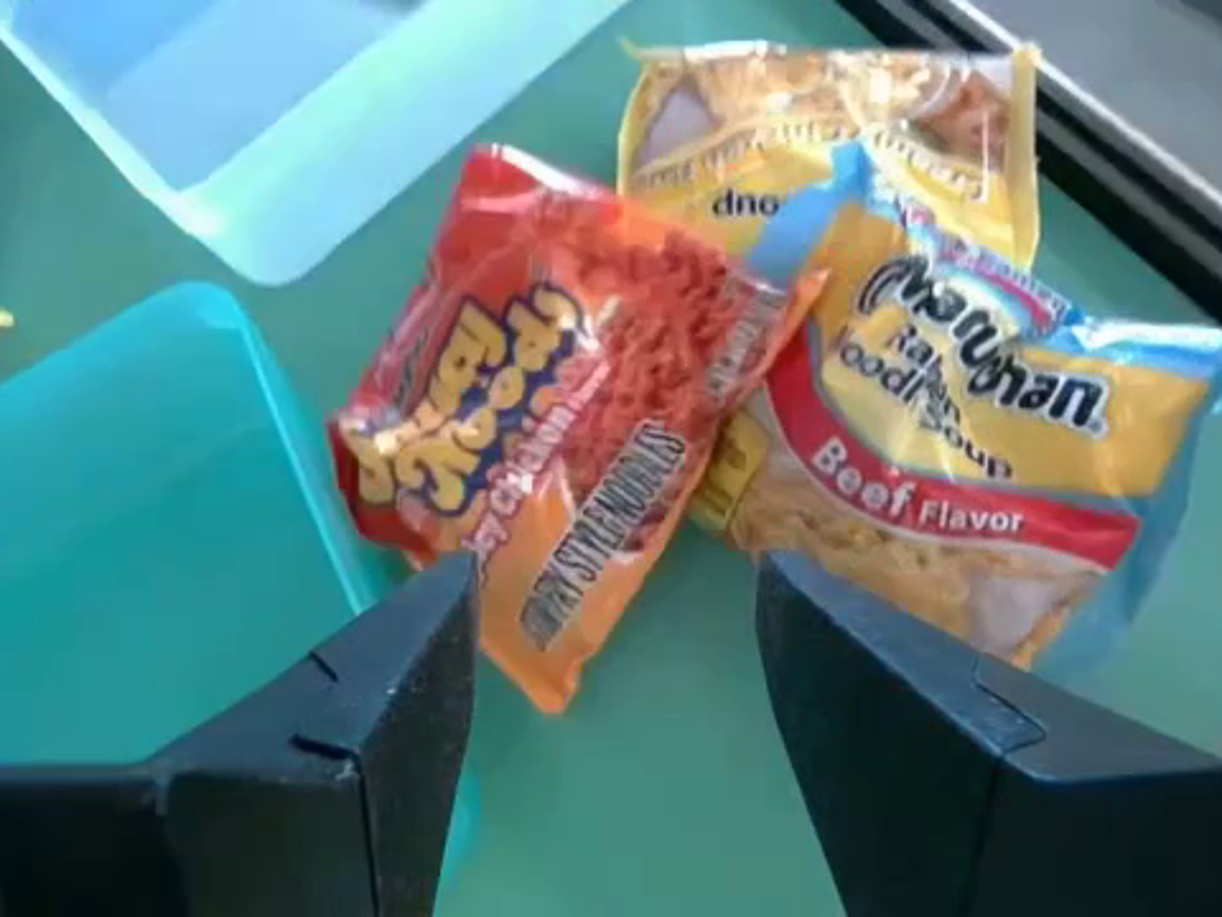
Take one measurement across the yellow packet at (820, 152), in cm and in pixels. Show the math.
Actual size ≈ 13.6 cm
Edges: (619, 151), (1034, 155)
Size in the image = √((1034 - 619)² + (155 - 151)²) = 415 px
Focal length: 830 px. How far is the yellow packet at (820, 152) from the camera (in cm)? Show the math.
Depth = focal length · actual size / size in the image = 830 · 13.6 / 415 = 27.2 cm
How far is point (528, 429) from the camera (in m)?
0.231
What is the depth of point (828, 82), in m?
0.280
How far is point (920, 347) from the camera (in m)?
0.218
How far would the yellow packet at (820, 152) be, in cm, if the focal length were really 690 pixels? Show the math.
Depth = focal length · actual size / size in the image = 690 · 13.6 / 415 = 22.6 cm
